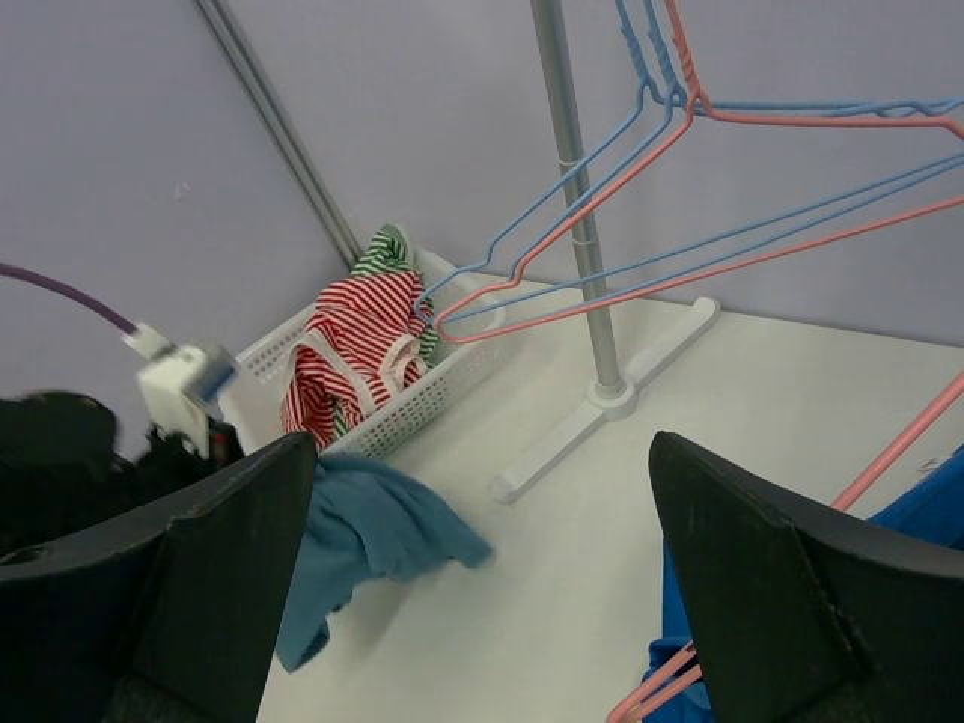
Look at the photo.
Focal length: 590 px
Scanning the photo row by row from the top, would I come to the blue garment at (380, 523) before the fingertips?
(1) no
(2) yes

(1)

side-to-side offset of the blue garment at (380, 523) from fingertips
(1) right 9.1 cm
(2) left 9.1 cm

(2)

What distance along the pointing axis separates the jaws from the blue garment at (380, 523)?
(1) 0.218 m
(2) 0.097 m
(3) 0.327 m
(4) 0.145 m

(4)

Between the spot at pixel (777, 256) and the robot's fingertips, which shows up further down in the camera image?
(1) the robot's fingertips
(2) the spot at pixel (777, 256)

(1)

